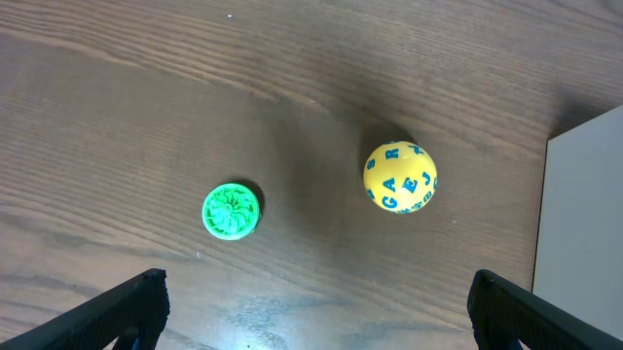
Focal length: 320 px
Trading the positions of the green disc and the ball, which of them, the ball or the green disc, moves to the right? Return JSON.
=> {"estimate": "the green disc"}
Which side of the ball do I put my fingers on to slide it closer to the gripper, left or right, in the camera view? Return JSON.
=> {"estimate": "right"}
